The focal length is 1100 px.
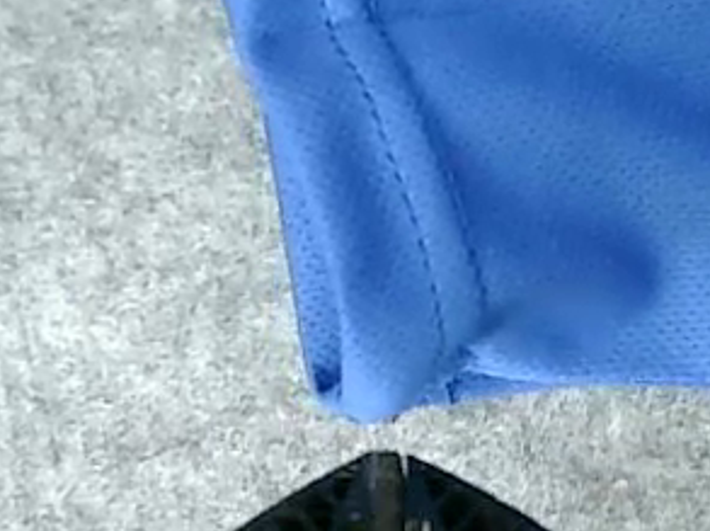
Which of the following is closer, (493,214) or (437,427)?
(493,214)

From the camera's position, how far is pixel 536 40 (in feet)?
0.505

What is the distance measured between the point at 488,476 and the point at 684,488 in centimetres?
3.3

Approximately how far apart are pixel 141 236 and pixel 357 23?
4.8 cm

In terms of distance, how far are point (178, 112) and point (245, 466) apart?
0.196ft

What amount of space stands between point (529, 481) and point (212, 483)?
53 millimetres

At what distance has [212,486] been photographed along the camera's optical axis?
187 millimetres

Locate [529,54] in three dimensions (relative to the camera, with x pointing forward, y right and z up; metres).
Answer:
(0.154, 0.024, 0.029)

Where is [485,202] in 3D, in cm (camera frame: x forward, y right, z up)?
(15.2, 1.8, 0.9)

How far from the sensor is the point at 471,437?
0.590 ft

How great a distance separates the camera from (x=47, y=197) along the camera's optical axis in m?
0.173

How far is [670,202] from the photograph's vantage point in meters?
0.151

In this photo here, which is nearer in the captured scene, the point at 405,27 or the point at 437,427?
the point at 405,27

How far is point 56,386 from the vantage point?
0.603 ft

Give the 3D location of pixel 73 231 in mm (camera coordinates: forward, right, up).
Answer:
(174, -43, 5)

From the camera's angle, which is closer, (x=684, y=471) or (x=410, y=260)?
(x=410, y=260)

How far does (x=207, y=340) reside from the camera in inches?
7.02

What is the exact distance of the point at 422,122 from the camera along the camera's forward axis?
153 millimetres

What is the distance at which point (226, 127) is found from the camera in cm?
16.6

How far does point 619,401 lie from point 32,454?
9.8cm
